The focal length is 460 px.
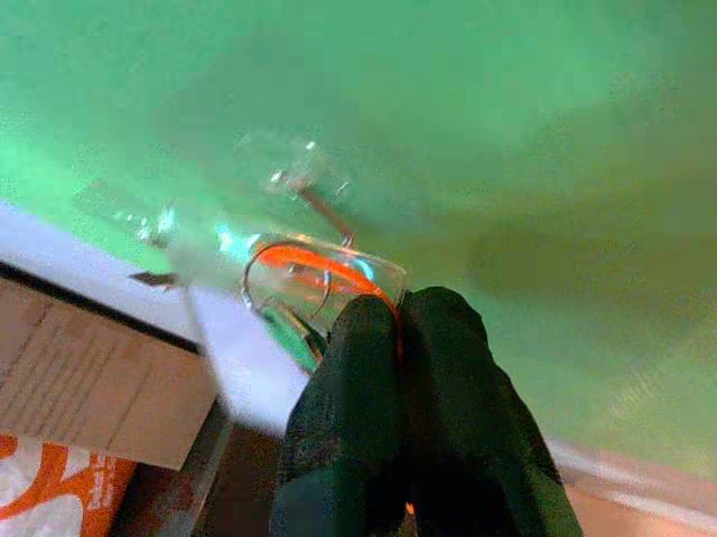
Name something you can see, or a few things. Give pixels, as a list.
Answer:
- clear hook (319, 201)

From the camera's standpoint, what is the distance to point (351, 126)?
0.275 ft

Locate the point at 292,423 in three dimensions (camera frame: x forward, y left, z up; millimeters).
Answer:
(67, 10, -23)

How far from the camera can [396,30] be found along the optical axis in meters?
0.063

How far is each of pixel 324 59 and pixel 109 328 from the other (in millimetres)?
669

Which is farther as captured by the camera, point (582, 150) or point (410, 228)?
point (410, 228)

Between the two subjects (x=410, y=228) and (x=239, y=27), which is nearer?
(x=239, y=27)

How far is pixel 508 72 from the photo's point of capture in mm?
62

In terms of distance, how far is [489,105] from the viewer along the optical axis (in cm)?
6.8

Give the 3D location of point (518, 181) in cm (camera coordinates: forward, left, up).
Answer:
(8.0, -2.8, 1.5)

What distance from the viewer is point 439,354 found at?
2.74 inches

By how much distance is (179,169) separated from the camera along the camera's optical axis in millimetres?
125

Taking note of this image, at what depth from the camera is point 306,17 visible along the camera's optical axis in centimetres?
6.6

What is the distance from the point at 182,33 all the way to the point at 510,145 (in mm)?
59

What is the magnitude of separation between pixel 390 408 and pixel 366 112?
4.9cm

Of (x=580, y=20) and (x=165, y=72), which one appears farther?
(x=165, y=72)

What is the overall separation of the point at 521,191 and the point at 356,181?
0.112 ft

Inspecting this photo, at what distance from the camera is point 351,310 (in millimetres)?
86
